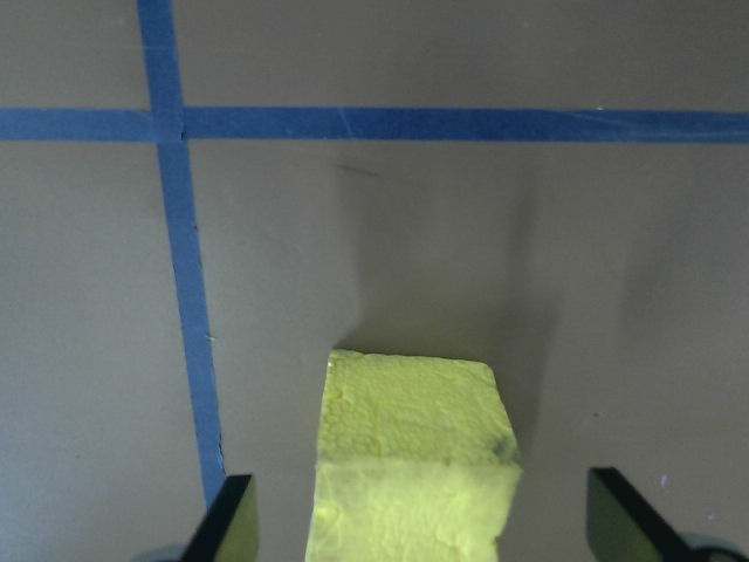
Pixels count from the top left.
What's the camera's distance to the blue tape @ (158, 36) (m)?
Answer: 0.160
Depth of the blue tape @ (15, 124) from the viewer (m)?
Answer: 0.170
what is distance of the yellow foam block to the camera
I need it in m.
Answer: 0.148
